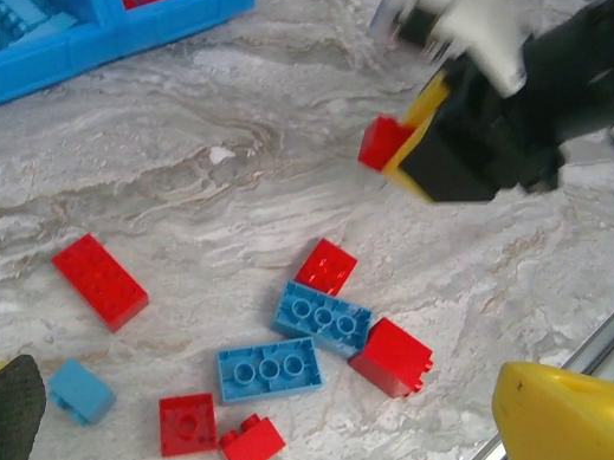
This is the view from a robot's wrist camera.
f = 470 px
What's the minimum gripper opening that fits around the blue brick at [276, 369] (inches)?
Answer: 1.3 inches wide.
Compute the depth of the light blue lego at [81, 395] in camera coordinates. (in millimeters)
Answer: I'd estimate 259 millimeters.
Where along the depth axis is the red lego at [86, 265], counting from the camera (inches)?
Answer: I'd say 12.3 inches.
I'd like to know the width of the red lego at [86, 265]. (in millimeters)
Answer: Probably around 30 millimeters.
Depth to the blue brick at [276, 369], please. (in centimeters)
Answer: Roughly 29.5 centimeters from the viewpoint.
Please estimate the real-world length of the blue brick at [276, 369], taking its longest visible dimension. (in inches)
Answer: Maybe 2.5 inches.
